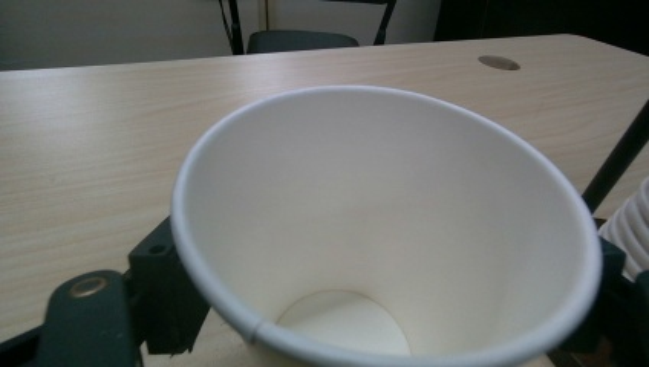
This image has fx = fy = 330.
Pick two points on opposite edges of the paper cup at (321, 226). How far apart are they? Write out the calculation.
True size ~ 7.9 cm
Endpoints: (172, 226), (594, 226)
Size in the image = 594 - 172 = 422 px
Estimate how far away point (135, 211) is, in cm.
17.2
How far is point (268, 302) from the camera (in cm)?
10.6
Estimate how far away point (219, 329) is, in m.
0.127
